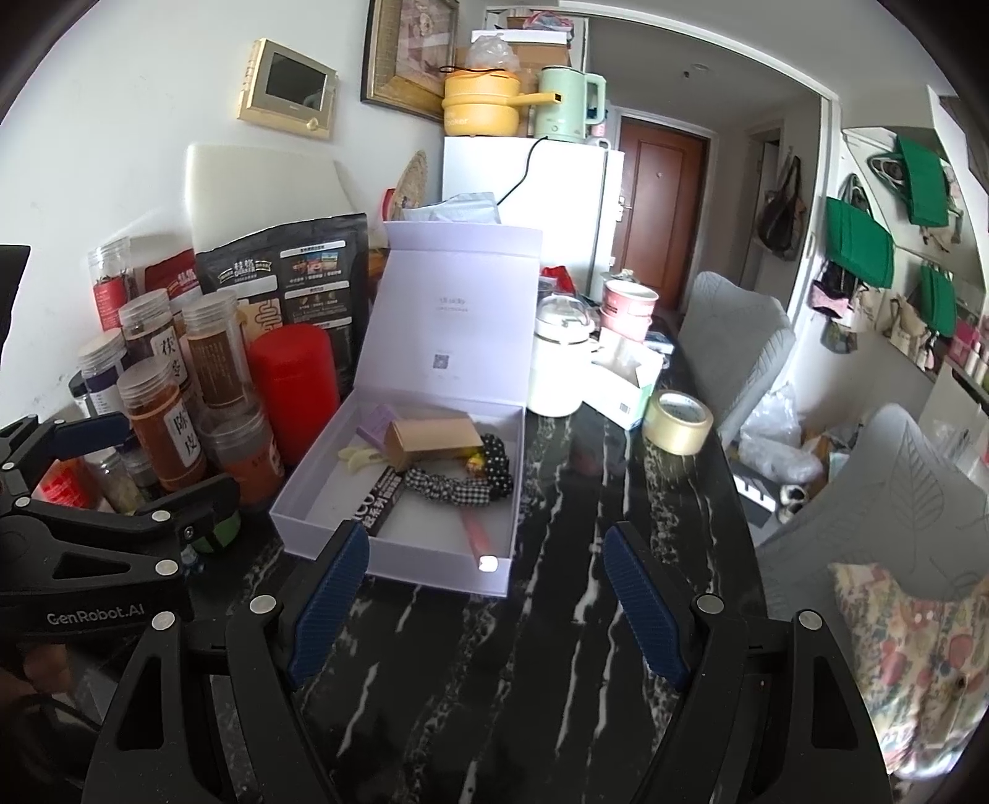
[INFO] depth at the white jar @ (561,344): 47.6 centimeters
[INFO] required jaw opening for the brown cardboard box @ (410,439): 4.5 centimeters
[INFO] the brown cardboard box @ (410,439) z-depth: 38.5 centimeters
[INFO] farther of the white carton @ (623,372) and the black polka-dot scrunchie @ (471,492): The white carton
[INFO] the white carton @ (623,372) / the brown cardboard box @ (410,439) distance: 33.0 centimeters
